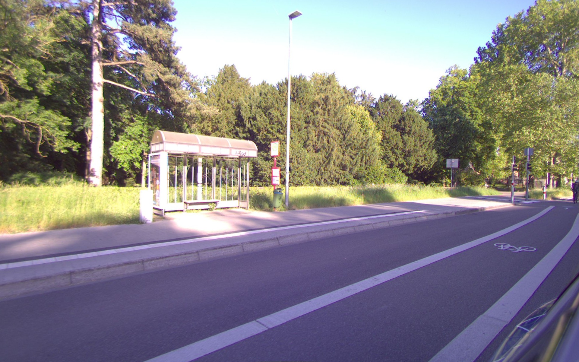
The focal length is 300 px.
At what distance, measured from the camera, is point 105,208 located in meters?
9.73

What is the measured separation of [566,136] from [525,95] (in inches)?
264

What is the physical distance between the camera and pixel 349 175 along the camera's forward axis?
1639 inches

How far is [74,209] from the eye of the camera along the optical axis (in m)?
9.30

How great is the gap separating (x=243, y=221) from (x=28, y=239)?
5.16m

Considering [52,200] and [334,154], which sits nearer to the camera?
[52,200]

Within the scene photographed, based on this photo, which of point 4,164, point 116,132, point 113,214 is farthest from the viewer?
point 116,132

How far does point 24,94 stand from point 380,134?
4270 centimetres

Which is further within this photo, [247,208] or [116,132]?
[116,132]

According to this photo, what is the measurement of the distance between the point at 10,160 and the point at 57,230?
27152mm

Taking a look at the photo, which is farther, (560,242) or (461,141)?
(461,141)

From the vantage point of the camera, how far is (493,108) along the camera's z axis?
46805 millimetres

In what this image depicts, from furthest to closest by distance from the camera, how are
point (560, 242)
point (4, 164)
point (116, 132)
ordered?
point (116, 132), point (4, 164), point (560, 242)

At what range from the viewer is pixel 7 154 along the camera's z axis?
25.4m

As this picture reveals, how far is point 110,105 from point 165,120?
15.5 metres

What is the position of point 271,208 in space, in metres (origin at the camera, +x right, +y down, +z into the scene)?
(-0.59, 1.27, 12.85)

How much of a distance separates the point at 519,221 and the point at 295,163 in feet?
86.5

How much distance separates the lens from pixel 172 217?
10232 mm

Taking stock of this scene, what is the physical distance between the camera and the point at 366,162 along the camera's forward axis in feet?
141

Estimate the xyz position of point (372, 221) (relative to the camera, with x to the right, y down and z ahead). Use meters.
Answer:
(2.85, 1.39, 9.77)

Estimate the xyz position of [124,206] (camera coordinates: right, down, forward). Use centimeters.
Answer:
(-591, 101, 1098)

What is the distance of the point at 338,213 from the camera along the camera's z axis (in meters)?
12.0

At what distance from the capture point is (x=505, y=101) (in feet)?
127
